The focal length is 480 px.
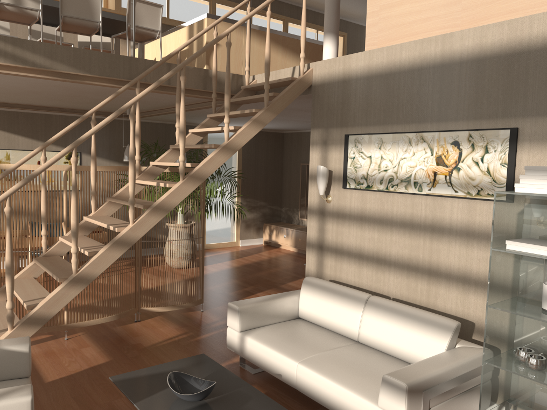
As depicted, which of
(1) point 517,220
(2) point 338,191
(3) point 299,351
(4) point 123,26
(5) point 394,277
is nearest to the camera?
(1) point 517,220

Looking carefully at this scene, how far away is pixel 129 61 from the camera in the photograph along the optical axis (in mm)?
4603

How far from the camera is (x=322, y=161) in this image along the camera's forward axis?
179 inches

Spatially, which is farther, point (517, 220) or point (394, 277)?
point (394, 277)

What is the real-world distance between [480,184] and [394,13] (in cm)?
174

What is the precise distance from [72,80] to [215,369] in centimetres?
285

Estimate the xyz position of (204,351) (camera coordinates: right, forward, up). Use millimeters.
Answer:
(-623, 4329, -1326)

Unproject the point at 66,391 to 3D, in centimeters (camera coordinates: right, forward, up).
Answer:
(-152, 350, -137)

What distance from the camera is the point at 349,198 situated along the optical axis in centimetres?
430

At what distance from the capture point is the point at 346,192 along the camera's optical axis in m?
4.33

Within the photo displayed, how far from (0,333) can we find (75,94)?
11.2 ft

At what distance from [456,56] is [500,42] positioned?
321mm

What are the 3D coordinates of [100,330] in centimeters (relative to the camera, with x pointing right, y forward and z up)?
(-172, 476, -126)

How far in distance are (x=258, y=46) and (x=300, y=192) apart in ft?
12.5

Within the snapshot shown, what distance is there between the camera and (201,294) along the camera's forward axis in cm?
543

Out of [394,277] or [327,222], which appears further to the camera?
[327,222]

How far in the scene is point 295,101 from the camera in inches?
206

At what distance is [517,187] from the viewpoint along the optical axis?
8.39 feet

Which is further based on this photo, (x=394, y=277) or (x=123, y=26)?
(x=123, y=26)

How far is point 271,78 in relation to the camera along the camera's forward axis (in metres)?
5.15

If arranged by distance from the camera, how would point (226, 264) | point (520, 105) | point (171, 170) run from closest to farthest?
point (520, 105) → point (171, 170) → point (226, 264)

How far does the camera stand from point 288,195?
10212 millimetres

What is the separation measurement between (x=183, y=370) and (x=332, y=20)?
480 centimetres
